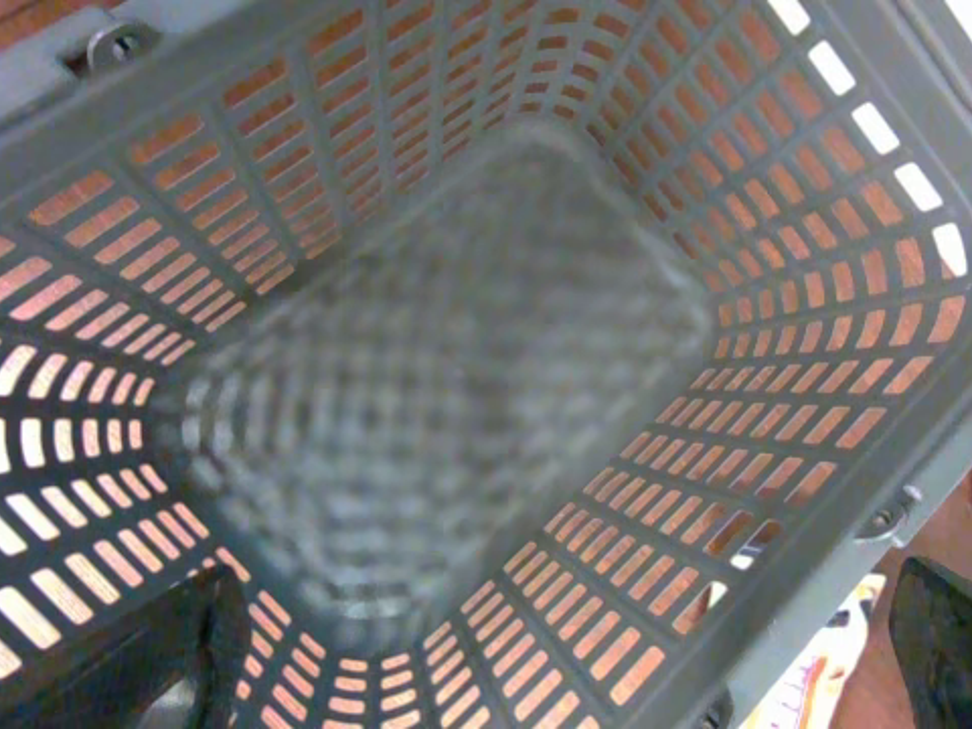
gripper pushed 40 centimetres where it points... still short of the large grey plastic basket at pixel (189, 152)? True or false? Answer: false
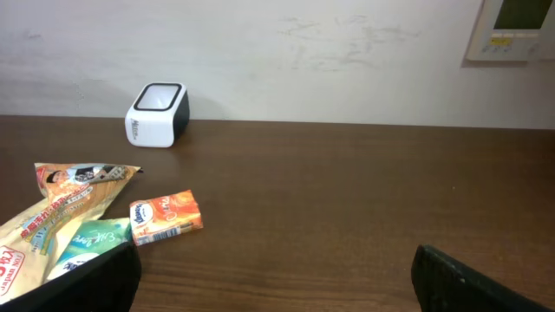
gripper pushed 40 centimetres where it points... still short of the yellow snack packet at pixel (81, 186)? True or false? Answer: false
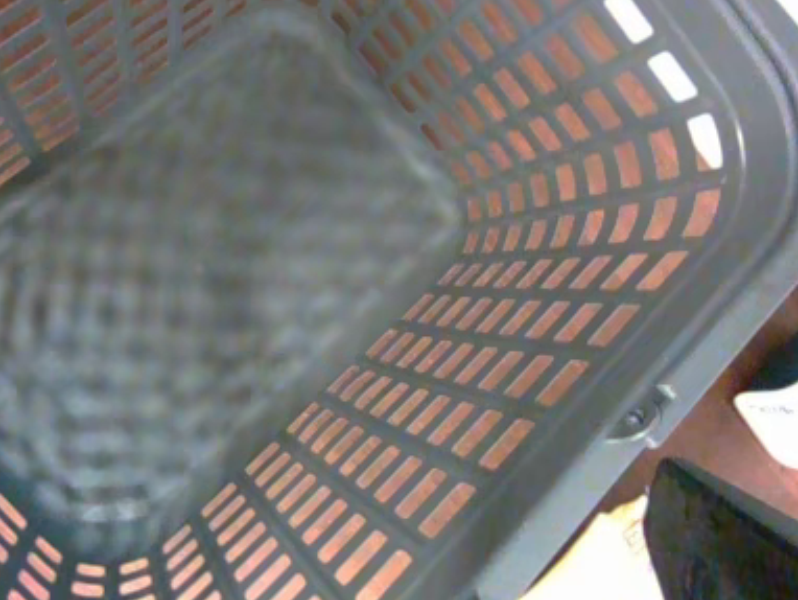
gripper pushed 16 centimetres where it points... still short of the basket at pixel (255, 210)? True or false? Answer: true
